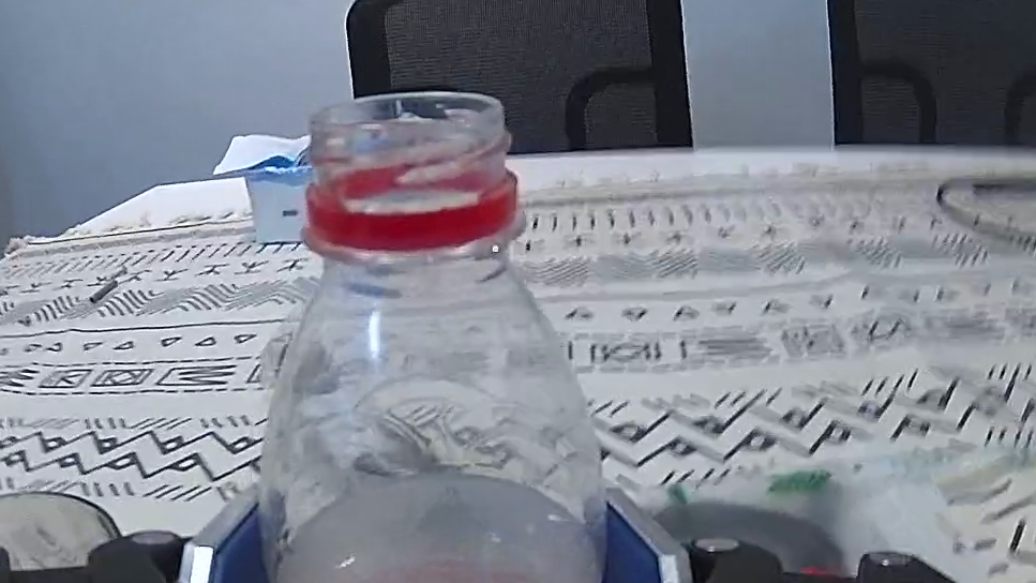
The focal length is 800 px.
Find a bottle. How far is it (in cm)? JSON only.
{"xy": [432, 462], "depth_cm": 9.9}
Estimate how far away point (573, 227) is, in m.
0.648
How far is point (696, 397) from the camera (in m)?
0.375
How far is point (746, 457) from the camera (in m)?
0.323
